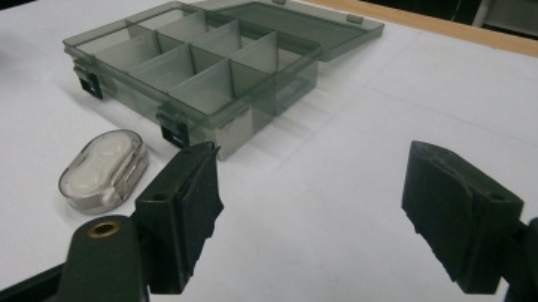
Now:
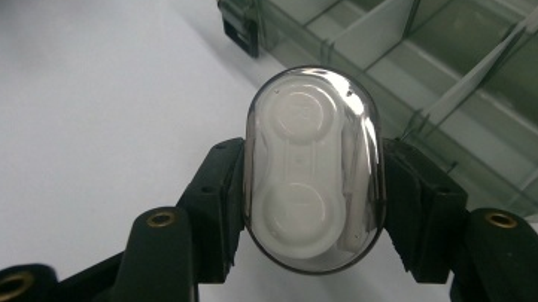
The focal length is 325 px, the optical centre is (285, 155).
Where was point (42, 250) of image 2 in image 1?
out of view
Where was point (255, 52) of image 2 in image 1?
[101, 96]
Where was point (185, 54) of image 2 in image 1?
[55, 104]
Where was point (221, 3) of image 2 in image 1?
[75, 68]
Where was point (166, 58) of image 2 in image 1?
[41, 107]
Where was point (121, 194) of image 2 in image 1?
out of view
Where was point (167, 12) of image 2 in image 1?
[48, 85]
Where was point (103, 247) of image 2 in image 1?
out of view
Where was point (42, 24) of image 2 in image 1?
out of view
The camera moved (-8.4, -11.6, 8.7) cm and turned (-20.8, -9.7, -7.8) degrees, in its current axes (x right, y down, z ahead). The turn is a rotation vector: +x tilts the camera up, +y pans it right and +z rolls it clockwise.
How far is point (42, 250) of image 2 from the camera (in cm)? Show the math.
Same point in image 1: out of view, so can't triangulate
Depth ≈ 14.9 cm
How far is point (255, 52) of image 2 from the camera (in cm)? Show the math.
Same point in image 1: (101, 96)
Lens distortion: small
With the camera's turn undone = (101, 96) rotated by (20.8, 9.7, 7.8) degrees = (165, -54)
Parallax in y = -54 - 52 = -106 px
Pixels from centre = -54 - 155 = -209 px
Depth = (focal length × move down - pixels from centre × move ahead) / parallax = (325 × (-11.6) - (-209) × 8.7) / (-106) = (-3770 - (-1818.3)) / (-106) = -1951.7 / (-106) = 18.4 cm
